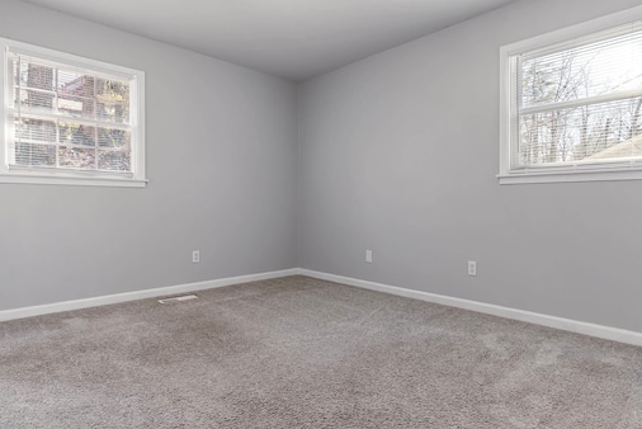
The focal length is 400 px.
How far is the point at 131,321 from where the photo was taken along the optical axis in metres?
3.11

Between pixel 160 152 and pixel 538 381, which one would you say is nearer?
pixel 538 381

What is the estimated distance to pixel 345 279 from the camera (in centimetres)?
457

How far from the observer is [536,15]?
2945 mm

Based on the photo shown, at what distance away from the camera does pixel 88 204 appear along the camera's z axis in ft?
11.7

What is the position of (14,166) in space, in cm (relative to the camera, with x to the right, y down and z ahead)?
(-240, -37, 322)

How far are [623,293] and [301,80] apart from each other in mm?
4081

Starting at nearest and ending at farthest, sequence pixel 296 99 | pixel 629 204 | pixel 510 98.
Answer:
pixel 629 204 < pixel 510 98 < pixel 296 99

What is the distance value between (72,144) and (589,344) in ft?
14.0

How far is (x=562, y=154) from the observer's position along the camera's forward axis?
2861mm

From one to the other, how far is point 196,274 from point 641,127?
4034mm

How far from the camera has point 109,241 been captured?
3.69m

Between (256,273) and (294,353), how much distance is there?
246cm

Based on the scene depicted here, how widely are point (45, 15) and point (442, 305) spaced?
4.14 meters

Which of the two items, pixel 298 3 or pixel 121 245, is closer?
pixel 298 3

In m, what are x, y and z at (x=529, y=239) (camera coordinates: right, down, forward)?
(1.62, 0.19, 3.01)

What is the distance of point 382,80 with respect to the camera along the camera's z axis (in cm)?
413

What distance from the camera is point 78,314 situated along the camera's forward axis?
3.34 m

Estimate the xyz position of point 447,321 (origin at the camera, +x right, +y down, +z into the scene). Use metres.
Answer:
(0.98, 0.83, 3.04)

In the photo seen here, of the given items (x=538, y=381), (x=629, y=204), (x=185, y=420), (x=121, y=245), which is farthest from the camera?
(x=121, y=245)

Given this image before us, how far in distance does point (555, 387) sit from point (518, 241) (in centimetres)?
140

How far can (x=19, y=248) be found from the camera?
322 centimetres

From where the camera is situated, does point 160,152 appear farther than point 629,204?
Yes
